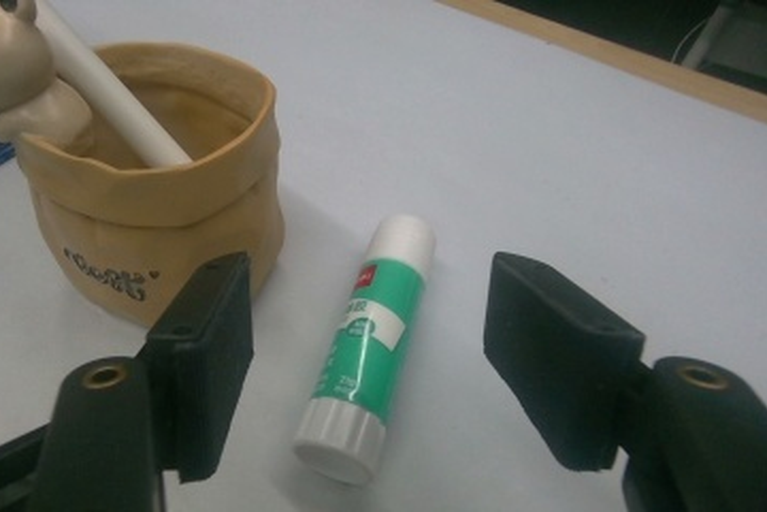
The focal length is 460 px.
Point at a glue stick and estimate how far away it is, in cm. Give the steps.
Position in the image: (365, 346)
Endpoints: (336, 335), (402, 357)
Apparent size = sqrt((402 - 336)^2 + (357 - 335)^2) = 70 px
Real size ≈ 2.2 cm
Distance from the camera = focal length * real size / apparent size = 460 * 2.2 / 70 = 14.5 cm
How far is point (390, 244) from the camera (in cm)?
17.3
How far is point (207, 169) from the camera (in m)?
0.117
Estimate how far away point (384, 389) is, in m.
0.137
